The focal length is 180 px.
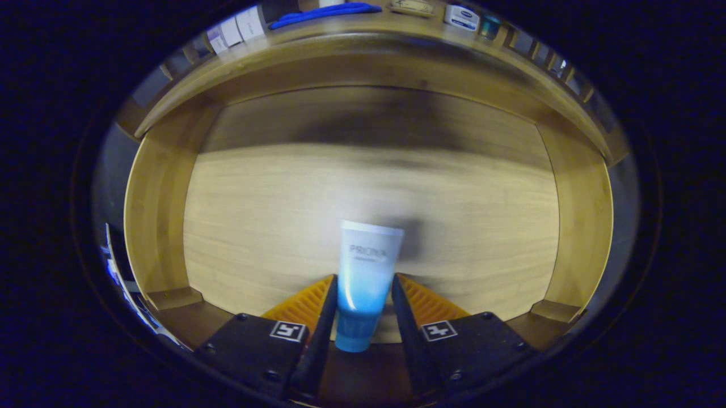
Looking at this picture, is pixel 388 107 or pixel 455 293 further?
pixel 388 107

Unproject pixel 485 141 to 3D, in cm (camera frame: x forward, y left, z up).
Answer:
(16.3, -13.3, 8.6)

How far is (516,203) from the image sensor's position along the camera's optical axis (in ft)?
0.49

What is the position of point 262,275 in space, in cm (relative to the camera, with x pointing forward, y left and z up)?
(13.6, 9.6, -7.1)

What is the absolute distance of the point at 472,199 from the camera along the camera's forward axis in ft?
0.49

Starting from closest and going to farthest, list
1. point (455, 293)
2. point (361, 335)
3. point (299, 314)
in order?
point (299, 314), point (361, 335), point (455, 293)

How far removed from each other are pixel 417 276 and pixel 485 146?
171 millimetres

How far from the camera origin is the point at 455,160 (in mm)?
157

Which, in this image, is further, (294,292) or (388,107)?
(388,107)

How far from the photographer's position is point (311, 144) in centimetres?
15.9

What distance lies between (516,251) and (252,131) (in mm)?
332

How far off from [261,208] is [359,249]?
0.334 feet

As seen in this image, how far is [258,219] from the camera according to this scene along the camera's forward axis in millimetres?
145

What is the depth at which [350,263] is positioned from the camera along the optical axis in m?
0.12

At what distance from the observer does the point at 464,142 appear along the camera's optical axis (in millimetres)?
161

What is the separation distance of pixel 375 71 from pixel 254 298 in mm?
302

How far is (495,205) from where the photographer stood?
0.15 meters
